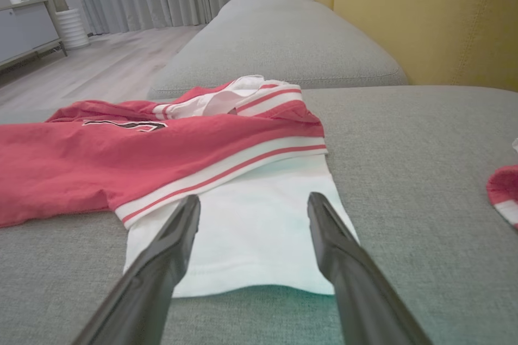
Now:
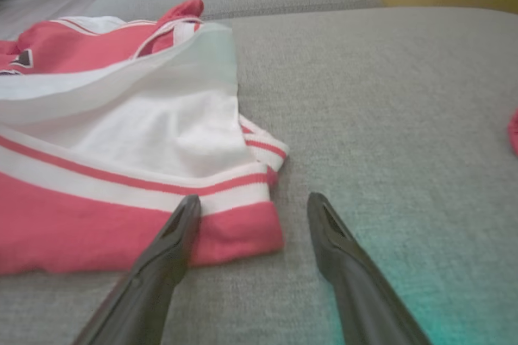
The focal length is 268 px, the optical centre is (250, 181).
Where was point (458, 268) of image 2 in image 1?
[444, 269]
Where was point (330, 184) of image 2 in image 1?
[363, 215]
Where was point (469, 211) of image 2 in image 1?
[455, 238]
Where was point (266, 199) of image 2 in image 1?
hidden
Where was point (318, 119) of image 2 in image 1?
[354, 174]
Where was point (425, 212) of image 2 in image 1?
[425, 236]
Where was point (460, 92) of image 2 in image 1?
[457, 160]
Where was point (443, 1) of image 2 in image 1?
[458, 78]
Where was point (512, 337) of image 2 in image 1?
[476, 309]
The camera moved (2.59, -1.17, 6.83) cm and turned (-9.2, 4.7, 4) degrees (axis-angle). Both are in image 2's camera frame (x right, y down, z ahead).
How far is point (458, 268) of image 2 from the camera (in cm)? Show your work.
Same point in image 1: (444, 269)
Lens distortion: small
Without the rotation = (444, 269) rotated by (9.2, -4.7, -4) degrees = (410, 208)
Disparity in y = 208 - 268 = -60 px
Pixels from centre = 208 - 181 = 27 px
Depth = (focal length · move down - pixels from centre · move ahead) / disparity = (268 · (-1.17) - 27 · 6.83) / (-60) = (-313.56 - 184.41) / (-60) = -497.97 / (-60) = 8.3 cm
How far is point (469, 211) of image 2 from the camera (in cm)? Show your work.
Same point in image 1: (455, 238)
Lens distortion: too large to triangulate
Depth by eye ≈ 9.8 cm
